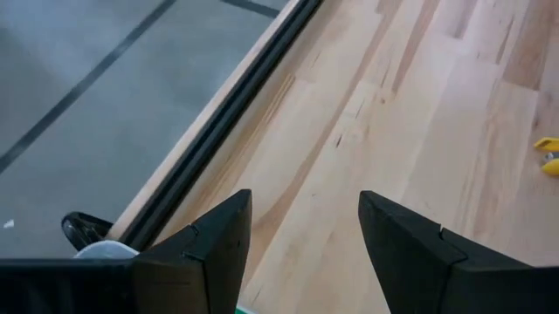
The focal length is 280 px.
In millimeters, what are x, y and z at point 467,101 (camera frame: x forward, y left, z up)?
(304, -202, 63)

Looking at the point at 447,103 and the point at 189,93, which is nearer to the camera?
the point at 447,103

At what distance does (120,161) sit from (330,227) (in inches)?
50.63

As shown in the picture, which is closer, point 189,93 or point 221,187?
point 221,187

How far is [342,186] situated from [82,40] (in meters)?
1.998

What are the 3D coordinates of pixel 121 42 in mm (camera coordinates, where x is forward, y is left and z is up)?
(1633, 930, 685)

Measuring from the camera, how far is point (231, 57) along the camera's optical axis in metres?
1.530

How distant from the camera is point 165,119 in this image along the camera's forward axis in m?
1.371

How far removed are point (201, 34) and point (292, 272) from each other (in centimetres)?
167.7

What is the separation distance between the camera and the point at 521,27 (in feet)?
1.136

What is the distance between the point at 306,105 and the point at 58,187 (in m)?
1.386

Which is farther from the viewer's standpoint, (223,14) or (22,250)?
(223,14)

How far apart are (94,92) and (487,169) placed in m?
1.725

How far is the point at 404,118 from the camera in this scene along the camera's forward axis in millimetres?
301

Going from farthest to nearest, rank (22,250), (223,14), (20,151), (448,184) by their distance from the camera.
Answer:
(223,14)
(20,151)
(22,250)
(448,184)

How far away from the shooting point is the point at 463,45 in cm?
33.9

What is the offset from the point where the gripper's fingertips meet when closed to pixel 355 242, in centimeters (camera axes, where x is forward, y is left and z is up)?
(13.9, -5.5, -5.3)

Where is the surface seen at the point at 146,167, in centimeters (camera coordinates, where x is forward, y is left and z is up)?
(126.1, 60.5, -3.3)

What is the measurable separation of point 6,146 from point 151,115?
703 mm

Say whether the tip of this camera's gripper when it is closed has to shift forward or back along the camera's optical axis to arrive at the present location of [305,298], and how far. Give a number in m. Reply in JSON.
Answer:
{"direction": "forward", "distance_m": 0.122}

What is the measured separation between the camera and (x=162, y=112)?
1391 mm

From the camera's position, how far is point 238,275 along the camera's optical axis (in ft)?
0.284

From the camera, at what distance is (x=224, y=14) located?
1.690 meters

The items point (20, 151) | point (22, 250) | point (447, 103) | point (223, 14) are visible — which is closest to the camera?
point (447, 103)

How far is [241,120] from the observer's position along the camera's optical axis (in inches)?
12.21

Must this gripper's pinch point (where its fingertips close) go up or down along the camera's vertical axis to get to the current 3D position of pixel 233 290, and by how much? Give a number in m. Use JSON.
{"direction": "down", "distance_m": 0.019}

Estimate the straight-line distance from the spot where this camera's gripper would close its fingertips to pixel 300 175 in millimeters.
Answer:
169
